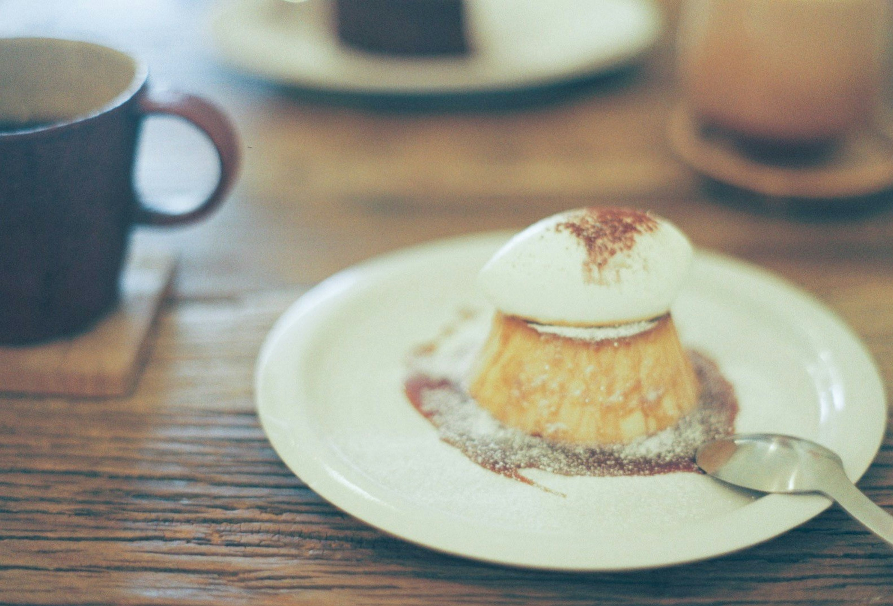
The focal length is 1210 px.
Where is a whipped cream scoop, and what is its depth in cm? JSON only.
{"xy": [588, 269], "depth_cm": 37.6}
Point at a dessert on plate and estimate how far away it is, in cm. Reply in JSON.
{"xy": [587, 329], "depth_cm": 38.3}
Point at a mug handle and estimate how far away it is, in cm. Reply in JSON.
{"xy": [214, 134], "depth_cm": 43.6}
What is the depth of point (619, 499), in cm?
35.5
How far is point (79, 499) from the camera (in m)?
0.365
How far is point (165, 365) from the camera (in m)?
0.432
